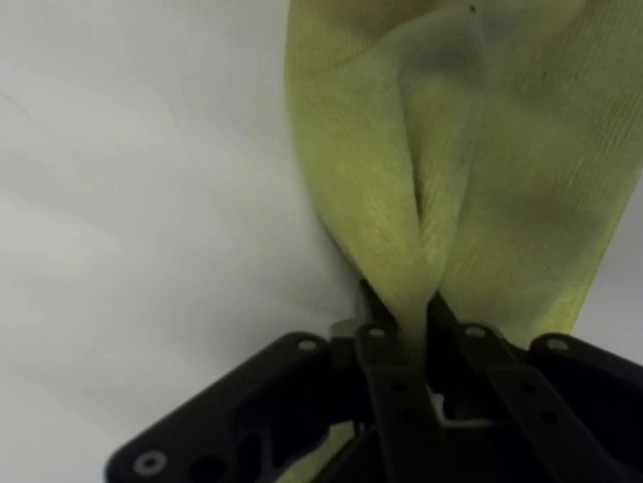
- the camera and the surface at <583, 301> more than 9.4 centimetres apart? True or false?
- true
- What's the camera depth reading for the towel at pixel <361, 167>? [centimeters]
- approx. 15.7 centimetres
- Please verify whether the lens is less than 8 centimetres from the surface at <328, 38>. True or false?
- false
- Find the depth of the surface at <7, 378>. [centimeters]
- approx. 17.6 centimetres
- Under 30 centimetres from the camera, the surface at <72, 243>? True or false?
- true
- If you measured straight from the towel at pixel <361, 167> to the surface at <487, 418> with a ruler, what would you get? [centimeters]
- approx. 8.3 centimetres
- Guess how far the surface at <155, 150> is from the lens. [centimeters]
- approx. 17.1 centimetres
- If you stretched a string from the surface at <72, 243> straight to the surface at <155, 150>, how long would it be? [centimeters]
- approx. 4.5 centimetres
